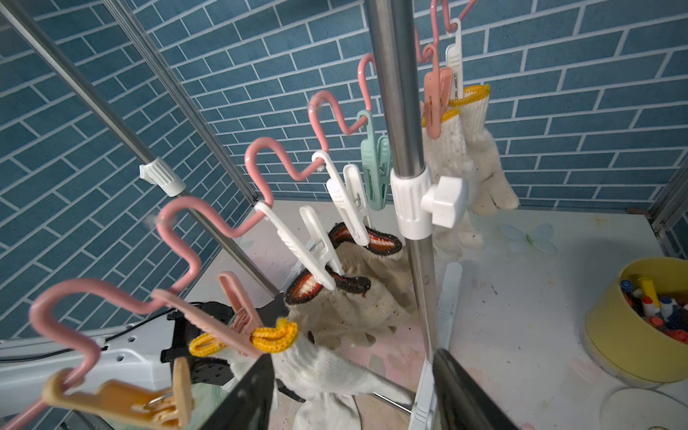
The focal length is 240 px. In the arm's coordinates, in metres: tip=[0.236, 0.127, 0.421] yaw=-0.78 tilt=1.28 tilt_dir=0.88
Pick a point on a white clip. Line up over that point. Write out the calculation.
White clip: pixel (352, 211)
Going straight down, the gripper lands: below the picture
Offset right in the picture ≈ -0.004 m
Offset up in the picture ≈ 0.112 m
Picture right, in the arm's axes = (cos(yaw), sin(yaw)) = (cos(-0.78), sin(-0.78)) = (0.711, -0.703)
Picture up, in the arm's axes = (-sin(yaw), cos(yaw)) = (0.703, 0.711)
Move = offset right × picture right + offset up × picture up = -0.004 × (0.711, -0.703) + 0.112 × (0.703, 0.711) = (0.076, 0.082) m
New position = tip + move = (0.236, 0.127) + (0.076, 0.082) = (0.312, 0.209) m
Length of the move = √(0.076² + 0.082²) = 0.112 m
Lined up already (within 0.02 m)? 0.112 ≥ 0.02, so no
